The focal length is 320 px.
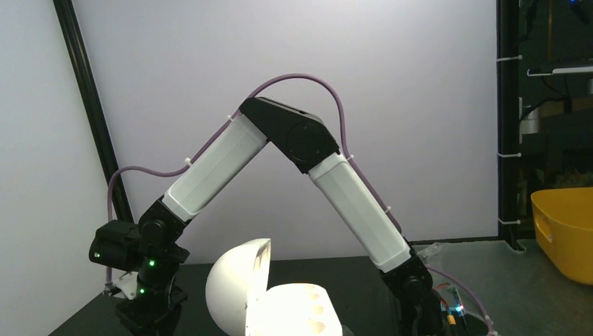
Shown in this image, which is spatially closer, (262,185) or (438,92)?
(438,92)

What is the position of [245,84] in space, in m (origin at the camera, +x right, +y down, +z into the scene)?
(-0.127, -0.208, 0.784)

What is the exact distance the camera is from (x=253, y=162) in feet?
2.71

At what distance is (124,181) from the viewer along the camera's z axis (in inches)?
36.00

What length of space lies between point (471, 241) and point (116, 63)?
101.5 centimetres

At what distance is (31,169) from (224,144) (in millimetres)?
559

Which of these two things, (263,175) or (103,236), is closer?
(103,236)

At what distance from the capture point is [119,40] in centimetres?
81.2

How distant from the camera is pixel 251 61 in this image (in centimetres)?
76.9

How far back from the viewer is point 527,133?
672 mm

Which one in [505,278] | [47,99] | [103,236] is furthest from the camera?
[47,99]

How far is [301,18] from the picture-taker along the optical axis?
725 millimetres

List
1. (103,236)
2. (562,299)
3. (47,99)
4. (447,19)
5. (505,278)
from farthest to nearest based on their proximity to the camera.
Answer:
(47,99) > (447,19) > (505,278) > (562,299) > (103,236)

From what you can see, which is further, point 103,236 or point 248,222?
point 248,222

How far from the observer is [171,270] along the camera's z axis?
18.73 inches

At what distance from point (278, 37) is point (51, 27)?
1.856 ft

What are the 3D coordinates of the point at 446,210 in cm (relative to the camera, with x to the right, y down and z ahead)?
(36.9, 10.4, 77.1)

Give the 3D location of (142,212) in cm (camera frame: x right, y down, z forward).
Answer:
(-45.9, 13.0, 93.0)

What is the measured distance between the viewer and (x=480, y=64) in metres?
0.68

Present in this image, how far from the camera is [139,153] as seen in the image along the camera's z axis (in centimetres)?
88.6

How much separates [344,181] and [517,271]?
469 mm

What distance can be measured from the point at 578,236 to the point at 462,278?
0.672 ft

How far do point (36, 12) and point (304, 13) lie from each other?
0.63 metres
